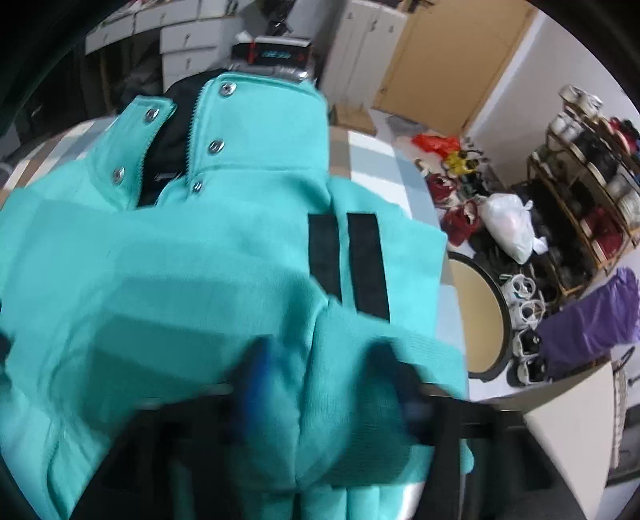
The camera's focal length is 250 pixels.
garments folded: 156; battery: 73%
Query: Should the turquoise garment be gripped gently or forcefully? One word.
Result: Gently
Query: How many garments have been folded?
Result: 156 garments
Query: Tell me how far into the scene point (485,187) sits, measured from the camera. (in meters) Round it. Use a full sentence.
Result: Point (485,187) sits 0.94 m from the camera.
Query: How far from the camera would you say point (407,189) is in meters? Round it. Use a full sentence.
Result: The distance from the camera to point (407,189) is 0.24 m.
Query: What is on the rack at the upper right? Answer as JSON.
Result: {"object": "shoes"}
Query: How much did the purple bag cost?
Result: Can't tell from a photo.
